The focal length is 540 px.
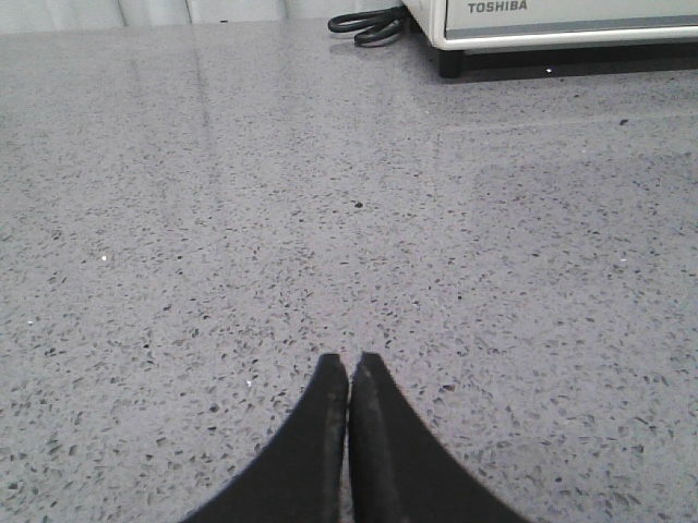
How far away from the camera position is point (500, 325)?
0.19 m

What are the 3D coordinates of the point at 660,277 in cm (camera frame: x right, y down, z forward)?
(11.9, 1.4, 20.8)

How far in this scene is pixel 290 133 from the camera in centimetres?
33.7

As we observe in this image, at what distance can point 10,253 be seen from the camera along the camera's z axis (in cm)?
24.0

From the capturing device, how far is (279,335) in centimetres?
19.0

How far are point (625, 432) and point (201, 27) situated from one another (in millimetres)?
560

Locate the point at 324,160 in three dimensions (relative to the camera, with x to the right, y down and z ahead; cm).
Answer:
(-1.4, -4.5, 30.4)

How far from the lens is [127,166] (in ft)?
1.01

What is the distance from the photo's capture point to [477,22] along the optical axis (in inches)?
14.61

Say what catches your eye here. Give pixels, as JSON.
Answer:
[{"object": "black power cord", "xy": [365, 24]}]

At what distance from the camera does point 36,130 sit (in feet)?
1.17

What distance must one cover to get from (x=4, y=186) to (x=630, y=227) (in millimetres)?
313

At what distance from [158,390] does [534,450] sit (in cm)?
11.4

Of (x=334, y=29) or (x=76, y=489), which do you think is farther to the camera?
(x=334, y=29)

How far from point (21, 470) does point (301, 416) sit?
112mm

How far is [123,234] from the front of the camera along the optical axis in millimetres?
248

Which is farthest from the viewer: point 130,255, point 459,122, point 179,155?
point 459,122

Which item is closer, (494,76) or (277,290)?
(277,290)
